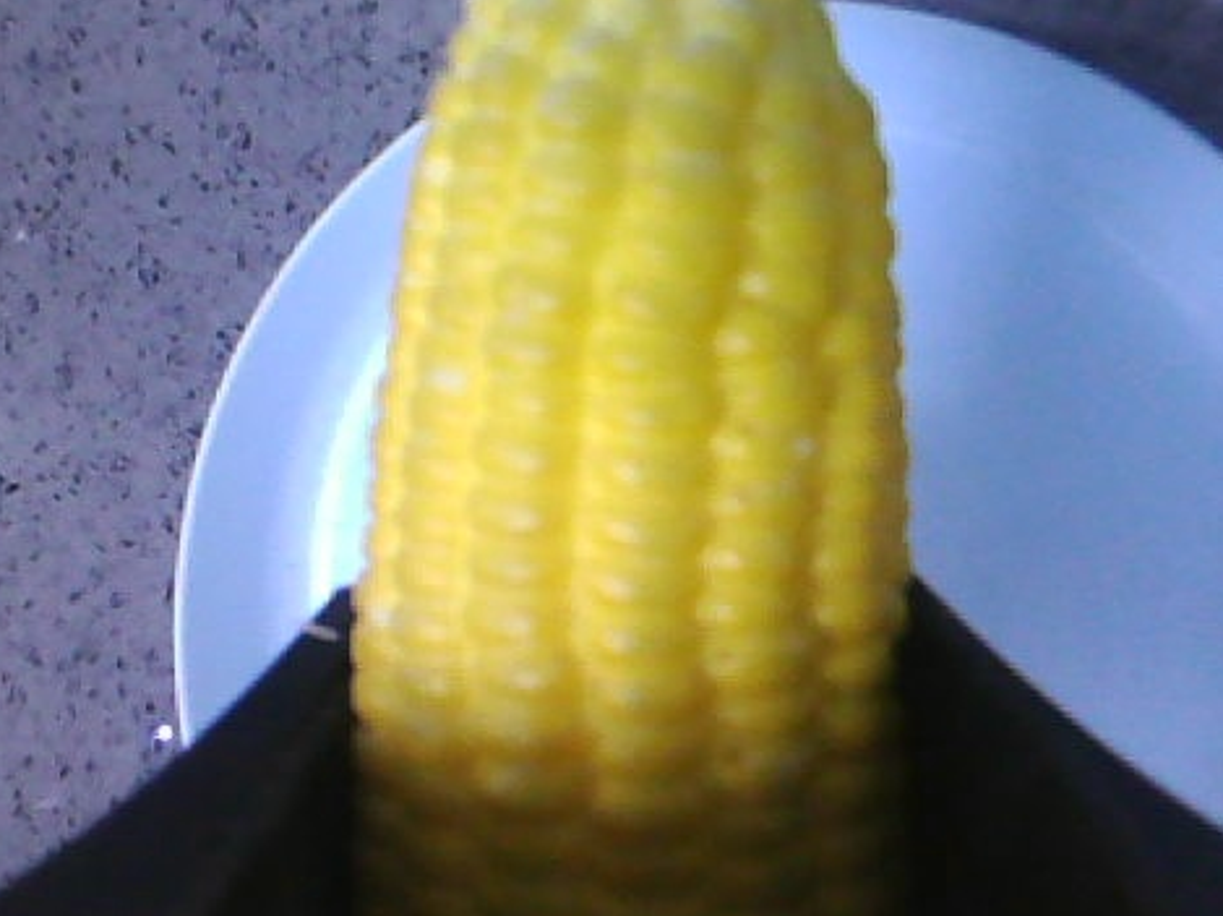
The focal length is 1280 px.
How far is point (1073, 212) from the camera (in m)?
0.191
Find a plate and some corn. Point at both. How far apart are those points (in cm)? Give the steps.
Plate: pixel (1177, 478), depth: about 18.8 cm
Corn: pixel (632, 583), depth: about 8.2 cm
Gap in the image plane: about 8.2 cm
Depth gap = 18.8 - 8.2 = 10.6 cm
Straight-line distance = sqrt(gap in the image plane^2 + depth gap^2) = sqrt(8.2^2 + 10.6^2) = 13.4 cm
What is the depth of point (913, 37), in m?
0.188
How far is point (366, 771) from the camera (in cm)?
8.6
